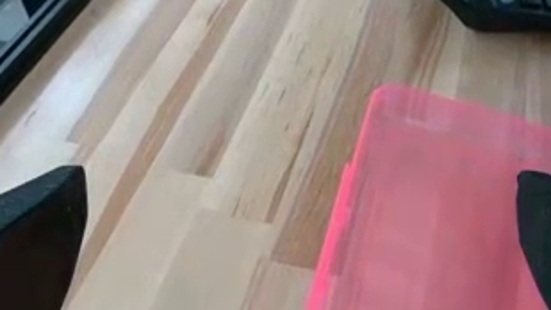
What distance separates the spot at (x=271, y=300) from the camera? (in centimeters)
30.0 cm
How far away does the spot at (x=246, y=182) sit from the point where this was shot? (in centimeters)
34.8 cm
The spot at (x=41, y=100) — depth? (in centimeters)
41.4 cm
